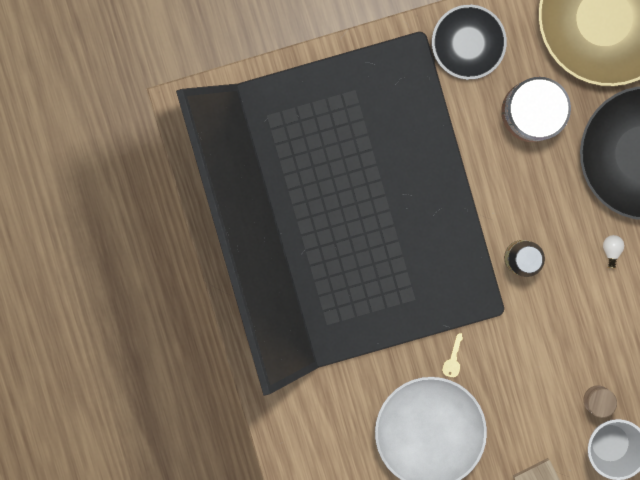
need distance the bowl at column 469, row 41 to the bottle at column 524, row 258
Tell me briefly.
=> 0.9 feet
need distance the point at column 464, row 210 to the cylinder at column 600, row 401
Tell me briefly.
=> 0.9 feet
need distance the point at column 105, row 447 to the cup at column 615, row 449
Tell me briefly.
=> 3.6 feet
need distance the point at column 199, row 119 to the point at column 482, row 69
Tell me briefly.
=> 1.3 feet
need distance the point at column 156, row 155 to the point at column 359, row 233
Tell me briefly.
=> 3.0 feet
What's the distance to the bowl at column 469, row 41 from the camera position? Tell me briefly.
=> 9.9 feet, roughly.
